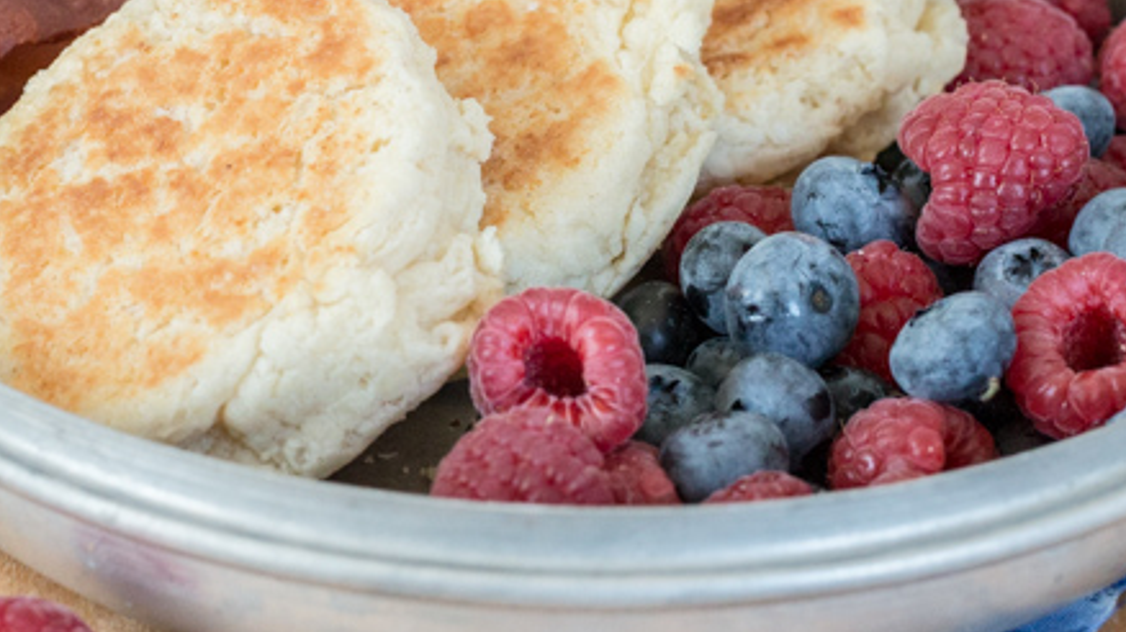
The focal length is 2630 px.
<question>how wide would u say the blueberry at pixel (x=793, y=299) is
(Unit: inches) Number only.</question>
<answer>0.6</answer>
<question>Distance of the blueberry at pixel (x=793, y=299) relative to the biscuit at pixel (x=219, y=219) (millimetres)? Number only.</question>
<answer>72</answer>
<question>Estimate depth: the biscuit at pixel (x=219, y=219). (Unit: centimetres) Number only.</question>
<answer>32.7</answer>
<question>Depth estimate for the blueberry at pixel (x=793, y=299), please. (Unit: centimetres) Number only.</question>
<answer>32.8</answer>
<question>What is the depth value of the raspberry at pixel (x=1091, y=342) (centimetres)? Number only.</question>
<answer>32.7</answer>
